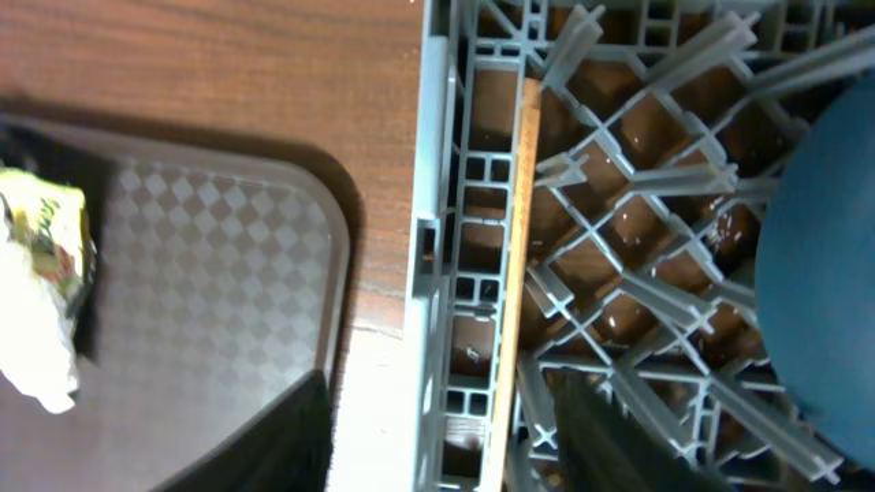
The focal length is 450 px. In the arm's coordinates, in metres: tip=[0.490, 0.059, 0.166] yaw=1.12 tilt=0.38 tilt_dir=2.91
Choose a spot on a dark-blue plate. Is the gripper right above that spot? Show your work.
Dark-blue plate: at (820, 274)
Going straight down, the gripper lands at: (457, 290)
Gap right in the image: about 0.138 m
Gap up in the image: about 0.021 m
Image right, in the arm's axes = (cos(yaw), sin(yaw)) = (cos(1.12), sin(1.12)) = (0.436, 0.900)
Image up, in the arm's axes = (-sin(yaw), cos(yaw)) = (-0.900, 0.436)
Move = gap right * image right + gap up * image up = 0.138 * (0.436, 0.900) + 0.021 * (-0.900, 0.436) = (0.041, 0.133) m
Goal = tip + move = (0.490, 0.059) + (0.041, 0.133) = (0.531, 0.192) m
Length of the move = sqrt(0.041^2 + 0.133^2) = 0.139 m
Lined up (within 0.02 m)? 0.139 >= 0.02, so no
